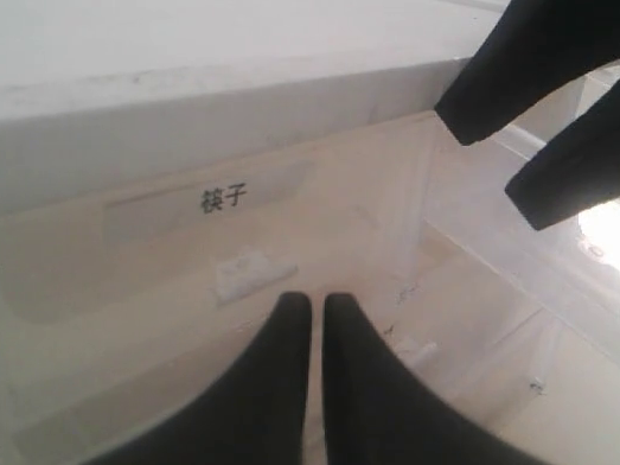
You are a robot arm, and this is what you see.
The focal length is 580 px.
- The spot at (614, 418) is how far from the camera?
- That's 37.1 cm.
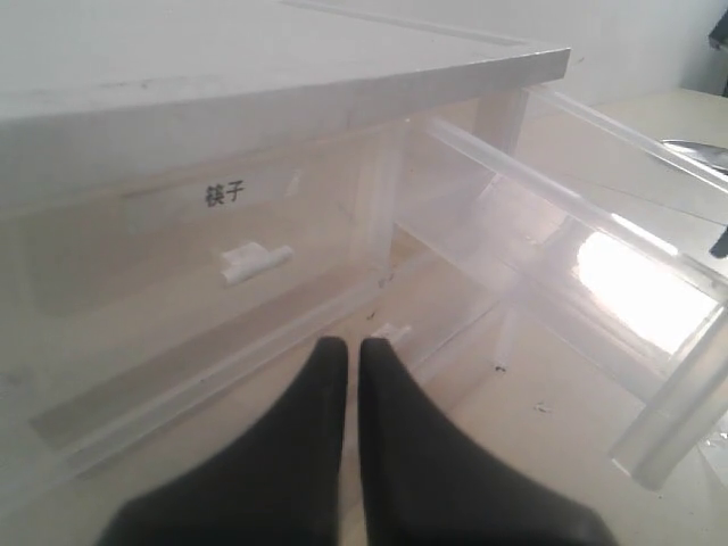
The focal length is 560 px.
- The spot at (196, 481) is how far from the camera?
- That's 6.6 cm.
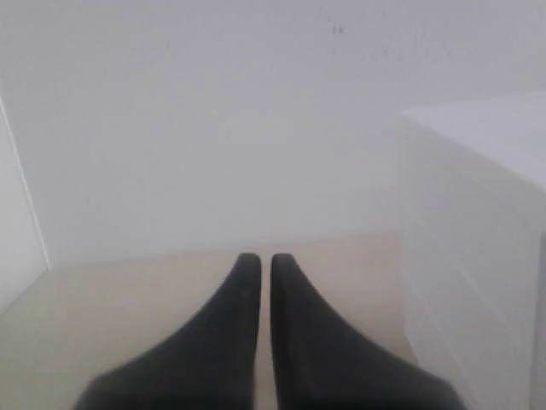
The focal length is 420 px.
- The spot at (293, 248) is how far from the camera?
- That's 62.7 cm.
